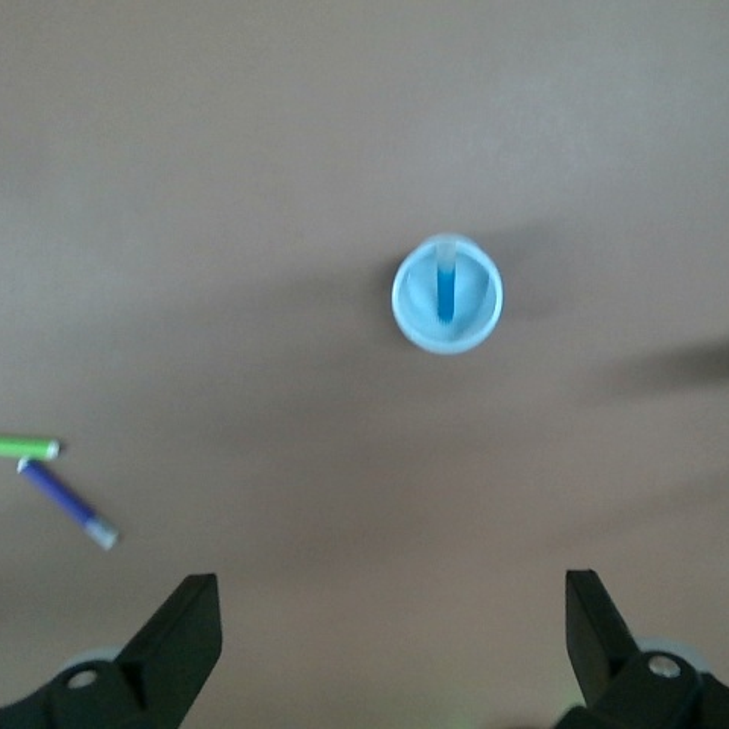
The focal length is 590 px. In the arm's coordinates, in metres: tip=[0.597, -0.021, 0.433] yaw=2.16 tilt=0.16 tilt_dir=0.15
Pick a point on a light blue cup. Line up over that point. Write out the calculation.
Light blue cup: at (419, 330)
Going straight down, the gripper lands at: (446, 315)
Gap right in the image ~ -0.021 m
Gap up in the image ~ -0.003 m
Image right, in the arm's axes = (cos(yaw), sin(yaw)) = (cos(2.16), sin(2.16)) = (-0.556, 0.831)
Image up, in the arm's axes = (-sin(yaw), cos(yaw)) = (-0.831, -0.556)
Move = gap right * image right + gap up * image up = -0.021 * (-0.556, 0.831) + (-0.003) * (-0.831, -0.556) = (0.014, -0.016) m
Goal = tip + move = (0.597, -0.021) + (0.014, -0.016) = (0.611, -0.037) m
Distance to move = sqrt(0.014**2 + (-0.016)**2) = 0.021 m
Lined up to begin with (within 0.02 m)? 0.021 >= 0.02, so no
